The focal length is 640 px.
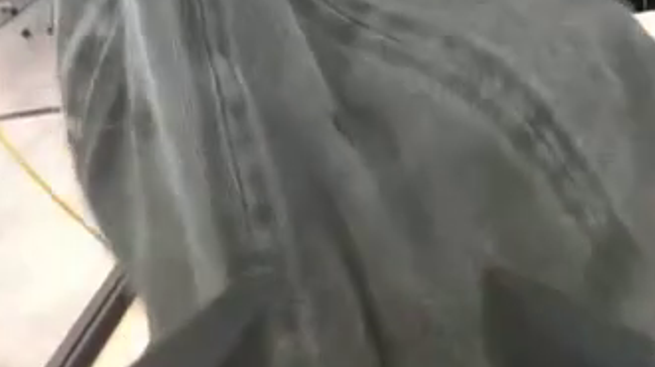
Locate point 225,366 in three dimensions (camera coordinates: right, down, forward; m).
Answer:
(-0.011, 0.020, 0.071)

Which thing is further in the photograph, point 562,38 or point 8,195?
point 8,195

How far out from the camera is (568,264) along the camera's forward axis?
0.114 meters

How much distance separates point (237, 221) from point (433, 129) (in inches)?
1.47

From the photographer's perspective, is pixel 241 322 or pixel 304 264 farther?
pixel 304 264

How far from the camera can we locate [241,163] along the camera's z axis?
11.0cm

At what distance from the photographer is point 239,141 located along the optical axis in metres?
0.111

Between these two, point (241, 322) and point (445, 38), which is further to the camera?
point (445, 38)

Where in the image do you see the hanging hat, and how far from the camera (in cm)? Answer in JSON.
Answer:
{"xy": [366, 110], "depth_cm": 11.3}

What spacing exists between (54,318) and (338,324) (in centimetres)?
225.2

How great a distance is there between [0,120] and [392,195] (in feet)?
13.525

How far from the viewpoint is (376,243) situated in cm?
11.1

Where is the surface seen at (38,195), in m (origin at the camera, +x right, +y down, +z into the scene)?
(-1.305, 0.054, 2.855)

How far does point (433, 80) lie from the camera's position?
0.369 feet

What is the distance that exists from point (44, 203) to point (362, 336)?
293.2cm

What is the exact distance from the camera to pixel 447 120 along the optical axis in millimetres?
111

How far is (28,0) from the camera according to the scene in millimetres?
5123

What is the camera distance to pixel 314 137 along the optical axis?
11.1 cm
